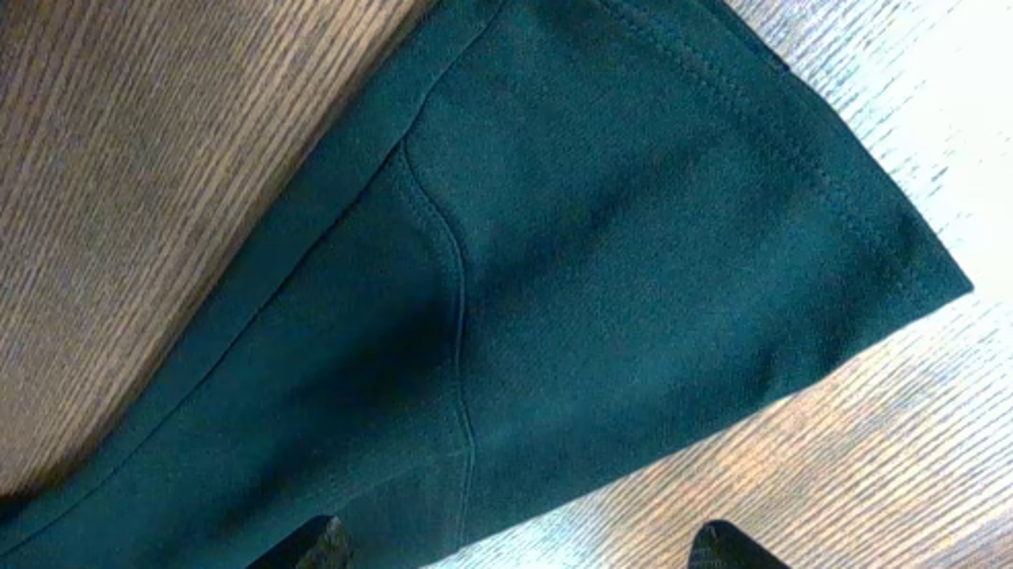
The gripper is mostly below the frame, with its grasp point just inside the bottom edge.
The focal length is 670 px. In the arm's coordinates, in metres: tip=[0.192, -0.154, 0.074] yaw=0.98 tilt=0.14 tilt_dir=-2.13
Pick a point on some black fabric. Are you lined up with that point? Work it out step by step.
Black fabric: at (590, 239)
Where the gripper would land: (565, 307)
Offset right in the picture ≈ 0.006 m
Offset up in the picture ≈ 0.018 m
Picture right, in the arm's axes = (cos(yaw), sin(yaw)) = (cos(0.98), sin(0.98)) = (0.557, 0.830)
Picture up, in the arm's axes = (-sin(yaw), cos(yaw)) = (-0.830, 0.557)
Move = offset right × picture right + offset up × picture up = 0.006 × (0.557, 0.830) + 0.018 × (-0.830, 0.557) = (-0.012, 0.015) m
New position = tip + move = (0.192, -0.154) + (-0.012, 0.015) = (0.180, -0.139) m
Distance to move = √((-0.012)² + 0.015²) = 0.019 m
Lined up (within 0.02 m)? 0.019 < 0.02, so yes
